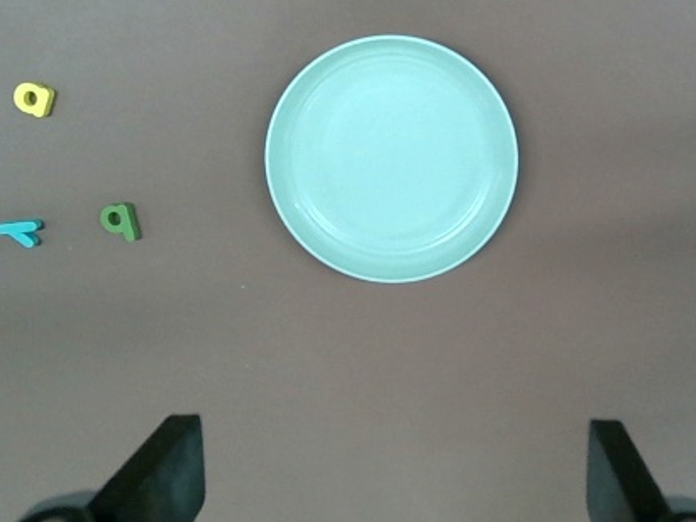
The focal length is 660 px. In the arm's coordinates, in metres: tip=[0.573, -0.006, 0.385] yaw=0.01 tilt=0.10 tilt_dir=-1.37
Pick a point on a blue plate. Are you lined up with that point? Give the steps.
Blue plate: at (393, 155)
Going straight down, the gripper lands at: (416, 167)
Gap right in the image: about -0.019 m
Gap up in the image: about 0.010 m
Image right, in the arm's axes = (cos(yaw), sin(yaw)) = (cos(0.01), sin(0.01)) = (1.000, 0.010)
Image up, in the arm's axes = (-sin(yaw), cos(yaw)) = (-0.010, 1.000)
Move = gap right * image right + gap up * image up = -0.019 * (1.000, 0.010) + 0.010 * (-0.010, 1.000) = (-0.019, 0.010) m
Goal = tip + move = (0.573, -0.006) + (-0.019, 0.010) = (0.554, 0.004) m
Length of the move = sqrt((-0.019)^2 + 0.010^2) = 0.021 m
Lined up (within 0.02 m)? 0.021 >= 0.02, so no
